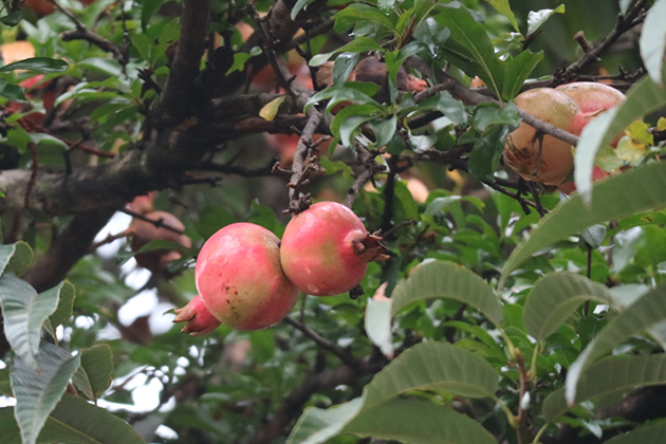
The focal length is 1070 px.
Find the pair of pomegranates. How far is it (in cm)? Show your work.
Position in the image: (276, 267)
Endpoints: (177, 310), (367, 232)
Apparent size = √((367 - 177)² + (310 - 232)²) = 205 px
Real size ≈ 16.2 cm
Depth = focal length × real size / apparent size = 1070 × 16.2 / 205 = 84.6 cm
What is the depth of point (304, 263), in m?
0.822
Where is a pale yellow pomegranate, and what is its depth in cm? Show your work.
Position in the image: (544, 147)
Endpoints: (535, 181), (550, 88)
Apparent size = √((550 - 535)² + (181 - 88)²) = 94 px
Real size ≈ 7.5 cm
Depth = focal length × real size / apparent size = 1070 × 7.5 / 94 = 85.4 cm
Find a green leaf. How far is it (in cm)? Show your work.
Position in the image: (447, 289)
Endpoints: (401, 281), (498, 298)
Apparent size = √((498 - 401)² + (298 - 281)²) = 98 px
Real size ≈ 6.6 cm
Depth = focal length × real size / apparent size = 1070 × 6.6 / 98 = 72.1 cm
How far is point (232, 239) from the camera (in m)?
0.853
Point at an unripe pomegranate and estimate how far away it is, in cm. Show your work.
Position in the image: (328, 250)
Endpoints: (280, 257), (380, 239)
Apparent size = √((380 - 280)² + (257 - 239)²) = 102 px
Real size ≈ 7.8 cm
Depth = focal length × real size / apparent size = 1070 × 7.8 / 102 = 81.8 cm
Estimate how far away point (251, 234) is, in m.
0.861
